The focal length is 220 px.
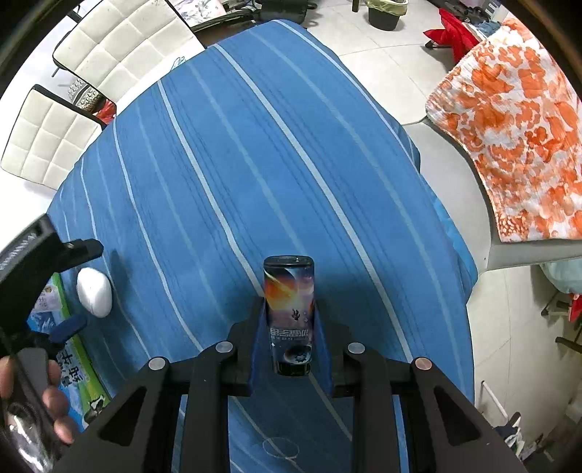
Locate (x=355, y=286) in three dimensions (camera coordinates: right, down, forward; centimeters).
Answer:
(4.2, 2.5, 13.8)

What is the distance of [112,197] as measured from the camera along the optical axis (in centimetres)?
16.5

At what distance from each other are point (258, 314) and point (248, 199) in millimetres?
77

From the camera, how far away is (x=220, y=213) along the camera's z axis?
0.15 metres

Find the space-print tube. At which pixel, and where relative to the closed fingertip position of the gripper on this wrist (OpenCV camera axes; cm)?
[289, 309], offset (-0.1, -0.5, -1.8)

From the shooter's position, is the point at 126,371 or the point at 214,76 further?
the point at 126,371

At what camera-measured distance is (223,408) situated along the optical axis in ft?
0.18

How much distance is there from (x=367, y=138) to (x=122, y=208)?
21.3 cm

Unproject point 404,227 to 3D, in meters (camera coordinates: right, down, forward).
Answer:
(0.075, -0.013, 0.133)

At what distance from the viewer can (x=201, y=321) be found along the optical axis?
0.502ft

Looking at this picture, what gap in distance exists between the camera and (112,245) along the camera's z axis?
0.17m

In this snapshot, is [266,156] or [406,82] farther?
[406,82]

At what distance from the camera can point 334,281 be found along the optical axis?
14.0 centimetres

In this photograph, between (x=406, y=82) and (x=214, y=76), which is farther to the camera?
(x=406, y=82)

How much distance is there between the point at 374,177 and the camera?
0.14 metres

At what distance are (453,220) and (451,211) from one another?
0.02 metres

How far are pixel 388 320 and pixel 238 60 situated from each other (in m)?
0.24

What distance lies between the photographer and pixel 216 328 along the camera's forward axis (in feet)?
0.50
